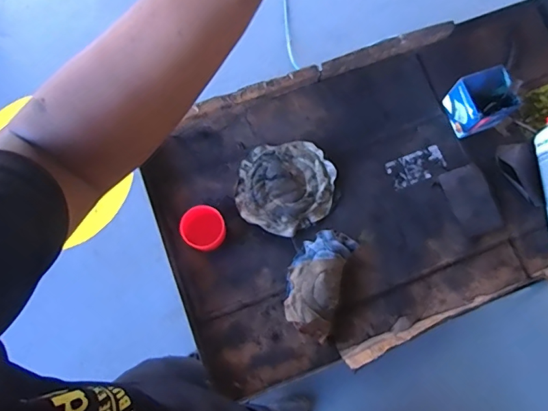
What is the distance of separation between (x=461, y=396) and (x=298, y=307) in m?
0.876

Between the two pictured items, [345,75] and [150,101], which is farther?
[345,75]

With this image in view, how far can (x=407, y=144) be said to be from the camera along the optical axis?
746 millimetres

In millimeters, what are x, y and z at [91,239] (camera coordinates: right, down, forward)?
(-608, 114, 1488)

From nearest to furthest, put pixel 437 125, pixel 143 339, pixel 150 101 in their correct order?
pixel 150 101 → pixel 437 125 → pixel 143 339

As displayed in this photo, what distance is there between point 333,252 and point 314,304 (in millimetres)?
85

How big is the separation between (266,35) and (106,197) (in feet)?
2.613

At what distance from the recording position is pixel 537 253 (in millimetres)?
699

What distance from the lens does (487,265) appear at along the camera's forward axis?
0.691 metres

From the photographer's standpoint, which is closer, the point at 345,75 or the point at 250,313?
the point at 250,313

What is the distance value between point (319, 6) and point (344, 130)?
4.622 ft

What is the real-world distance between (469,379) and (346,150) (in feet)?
2.976

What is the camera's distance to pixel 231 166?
75.1 cm

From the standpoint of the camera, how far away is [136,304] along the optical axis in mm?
1431

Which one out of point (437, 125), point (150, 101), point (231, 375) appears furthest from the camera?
point (437, 125)

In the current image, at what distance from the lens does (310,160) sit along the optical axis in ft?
2.397

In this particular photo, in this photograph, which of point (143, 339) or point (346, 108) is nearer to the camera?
point (346, 108)

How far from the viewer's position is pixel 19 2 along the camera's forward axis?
1760 mm

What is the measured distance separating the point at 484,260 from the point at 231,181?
43.6cm

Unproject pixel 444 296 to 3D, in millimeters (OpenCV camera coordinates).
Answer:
(274, 146, 692)

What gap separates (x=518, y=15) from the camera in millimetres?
768

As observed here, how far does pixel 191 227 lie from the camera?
68.5 cm

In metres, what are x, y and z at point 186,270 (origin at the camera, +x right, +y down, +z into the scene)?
(-0.141, 0.104, 0.710)
